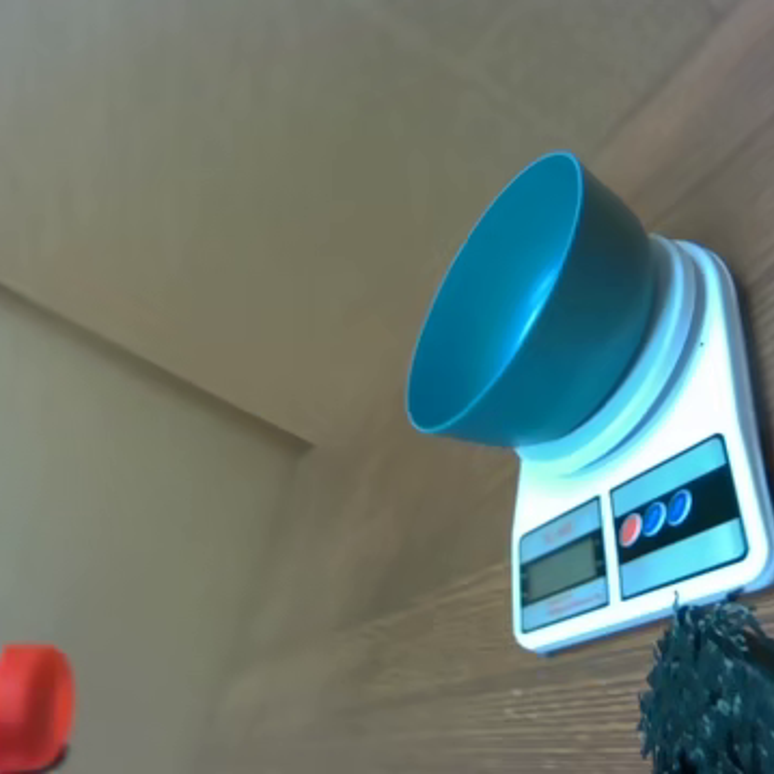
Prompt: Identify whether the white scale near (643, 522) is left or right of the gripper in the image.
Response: right

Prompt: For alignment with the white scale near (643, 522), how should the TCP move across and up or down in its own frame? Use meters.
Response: 0.143 m to the right; 0.117 m down

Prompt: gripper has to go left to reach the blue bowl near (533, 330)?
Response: no

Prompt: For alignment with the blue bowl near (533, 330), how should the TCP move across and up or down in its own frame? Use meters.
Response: 0.091 m to the right; 0.036 m down

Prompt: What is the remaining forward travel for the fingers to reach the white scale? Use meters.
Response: about 0.189 m

